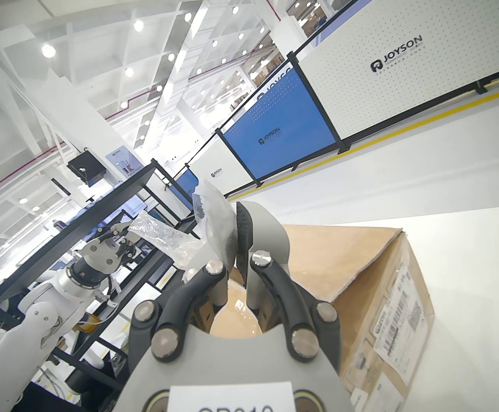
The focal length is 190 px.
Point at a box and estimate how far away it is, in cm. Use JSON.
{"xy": [366, 270], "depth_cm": 17.1}
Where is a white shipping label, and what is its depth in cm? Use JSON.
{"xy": [400, 329], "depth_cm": 17.4}
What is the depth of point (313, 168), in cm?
232.9
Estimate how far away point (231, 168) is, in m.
3.207
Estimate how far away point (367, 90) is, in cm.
168.8
